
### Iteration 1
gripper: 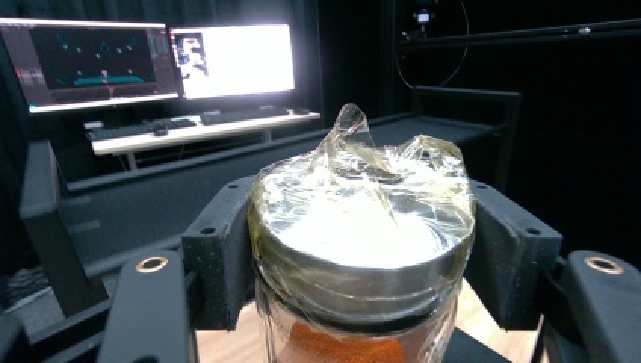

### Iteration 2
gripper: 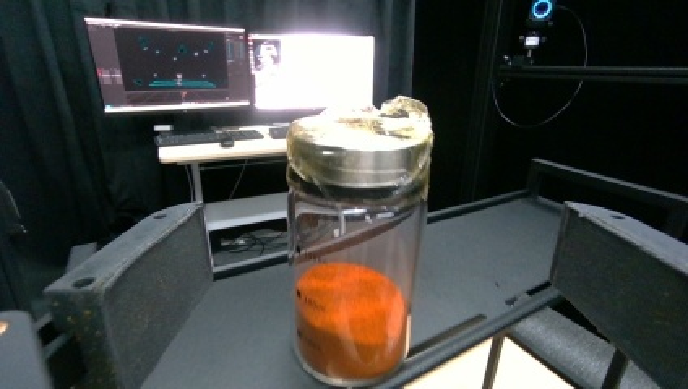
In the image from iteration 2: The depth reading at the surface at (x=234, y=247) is 2.2 m.
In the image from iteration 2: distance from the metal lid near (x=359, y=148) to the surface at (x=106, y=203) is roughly 2.0 m
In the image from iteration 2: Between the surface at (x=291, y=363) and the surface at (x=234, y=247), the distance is 2.1 m.
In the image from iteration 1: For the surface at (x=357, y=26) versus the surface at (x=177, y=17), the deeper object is the surface at (x=177, y=17).
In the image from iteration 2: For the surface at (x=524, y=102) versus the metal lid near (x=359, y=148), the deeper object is the surface at (x=524, y=102).
